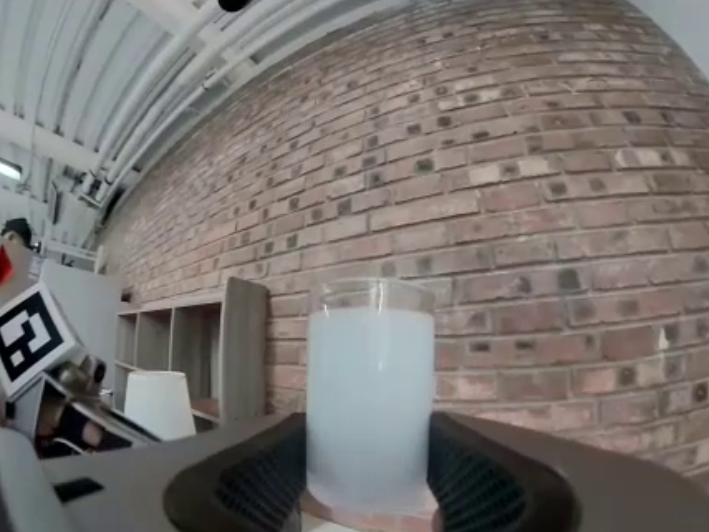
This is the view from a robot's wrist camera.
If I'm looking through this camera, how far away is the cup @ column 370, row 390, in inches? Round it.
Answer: about 3 inches
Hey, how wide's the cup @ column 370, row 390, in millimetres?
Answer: about 49 millimetres
